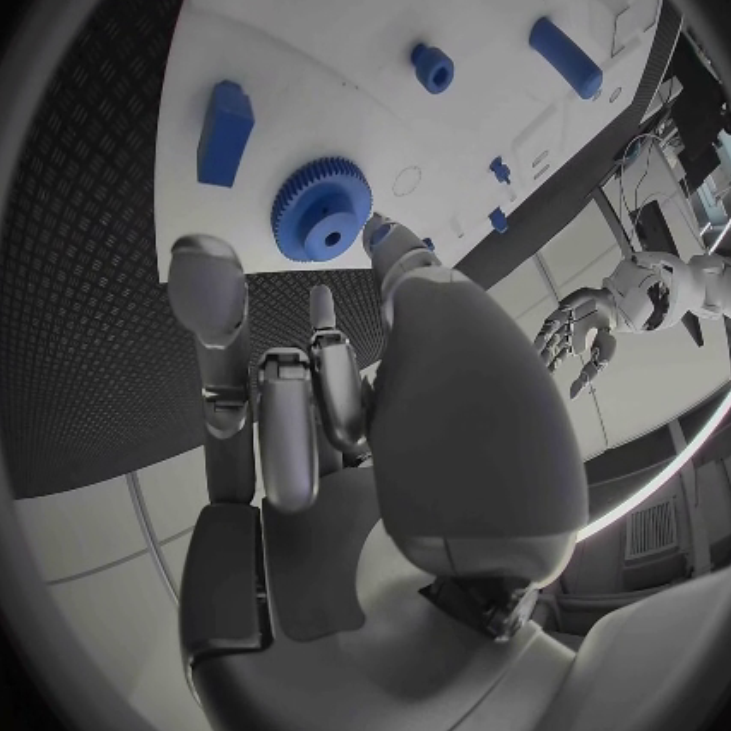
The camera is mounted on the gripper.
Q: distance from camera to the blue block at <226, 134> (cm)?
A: 4.9
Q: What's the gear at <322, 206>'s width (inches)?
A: 2.3
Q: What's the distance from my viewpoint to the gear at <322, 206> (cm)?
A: 11.1
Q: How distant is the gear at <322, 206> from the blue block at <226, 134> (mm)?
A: 64
